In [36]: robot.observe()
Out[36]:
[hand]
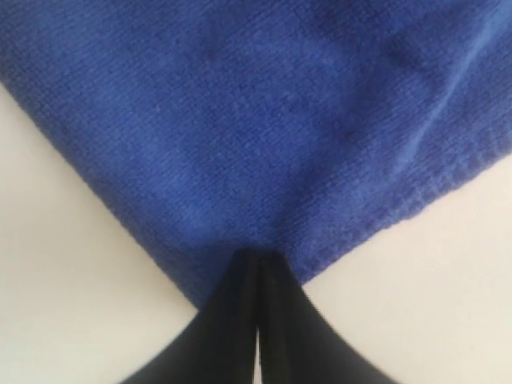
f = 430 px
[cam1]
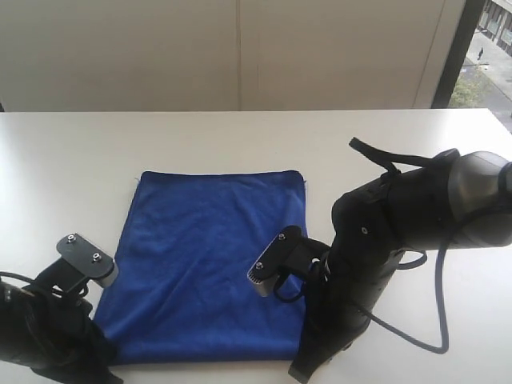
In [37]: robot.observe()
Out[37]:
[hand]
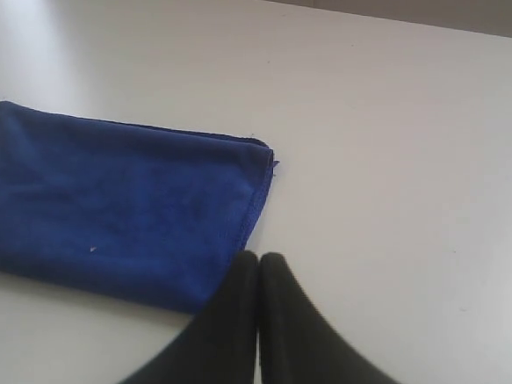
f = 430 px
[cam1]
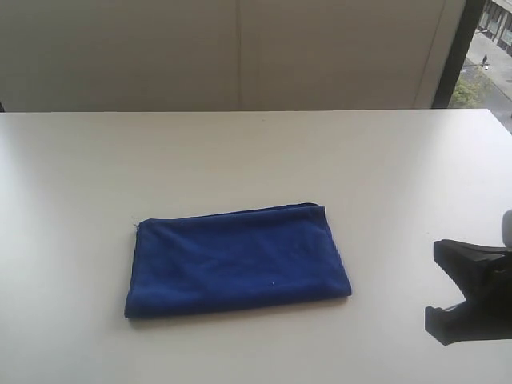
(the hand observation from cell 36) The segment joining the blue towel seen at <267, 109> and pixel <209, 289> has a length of five centimetres.
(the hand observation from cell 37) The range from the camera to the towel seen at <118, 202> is thirty-six centimetres.
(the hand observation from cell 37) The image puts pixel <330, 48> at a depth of fifty-four centimetres.
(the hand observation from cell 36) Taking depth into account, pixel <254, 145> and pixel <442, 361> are nine centimetres apart.
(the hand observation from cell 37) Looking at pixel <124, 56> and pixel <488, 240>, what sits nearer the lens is pixel <488, 240>.
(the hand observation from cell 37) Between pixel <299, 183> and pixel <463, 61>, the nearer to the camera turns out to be pixel <299, 183>.
